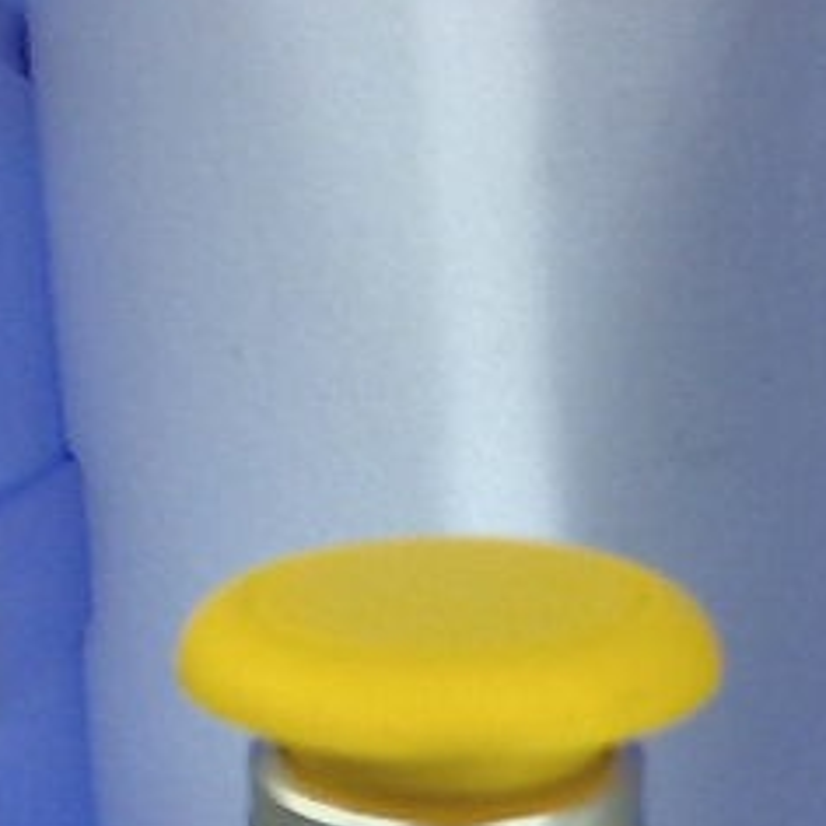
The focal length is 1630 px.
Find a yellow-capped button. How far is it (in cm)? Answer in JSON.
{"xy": [425, 670], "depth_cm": 11.8}
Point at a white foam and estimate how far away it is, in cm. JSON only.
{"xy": [502, 103], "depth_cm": 30.8}
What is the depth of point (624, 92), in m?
0.31
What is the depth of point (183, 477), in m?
0.32
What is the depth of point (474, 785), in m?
0.12
